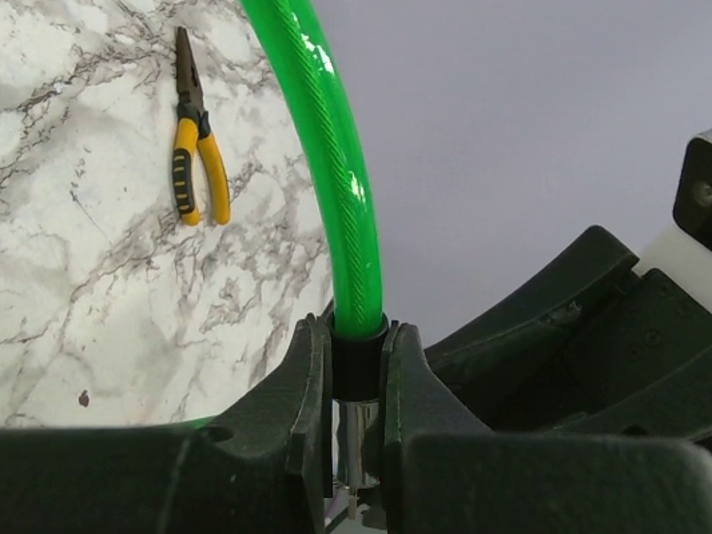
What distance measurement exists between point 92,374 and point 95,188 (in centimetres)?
11.7

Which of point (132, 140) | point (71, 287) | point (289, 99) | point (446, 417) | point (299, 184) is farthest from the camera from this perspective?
point (299, 184)

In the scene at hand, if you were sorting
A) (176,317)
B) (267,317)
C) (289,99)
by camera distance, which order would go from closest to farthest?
(289,99) < (176,317) < (267,317)

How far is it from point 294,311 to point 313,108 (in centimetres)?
50.9

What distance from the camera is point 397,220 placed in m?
0.732

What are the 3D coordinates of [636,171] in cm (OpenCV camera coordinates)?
(34.6, -11.8, 62.1)

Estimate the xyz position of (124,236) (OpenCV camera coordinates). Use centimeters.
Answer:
(-15.6, -2.0, 36.4)

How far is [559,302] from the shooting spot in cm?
18.4

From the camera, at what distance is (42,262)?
0.302 meters

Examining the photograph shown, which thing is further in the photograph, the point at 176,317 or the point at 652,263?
the point at 176,317

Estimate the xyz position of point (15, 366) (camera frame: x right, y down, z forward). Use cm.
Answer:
(-17.7, 5.2, 28.2)

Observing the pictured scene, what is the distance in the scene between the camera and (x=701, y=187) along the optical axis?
175mm

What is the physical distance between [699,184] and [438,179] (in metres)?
0.524

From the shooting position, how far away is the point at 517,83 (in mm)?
617

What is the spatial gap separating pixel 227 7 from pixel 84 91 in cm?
23.3

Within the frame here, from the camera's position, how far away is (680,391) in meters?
0.147

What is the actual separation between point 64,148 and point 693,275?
33.7cm

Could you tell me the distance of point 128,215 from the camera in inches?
14.55

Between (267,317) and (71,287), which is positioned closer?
(71,287)

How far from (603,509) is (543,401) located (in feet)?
0.604

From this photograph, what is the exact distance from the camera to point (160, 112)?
41.1 cm

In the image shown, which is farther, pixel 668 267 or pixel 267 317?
pixel 267 317

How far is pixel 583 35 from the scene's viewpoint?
576 millimetres
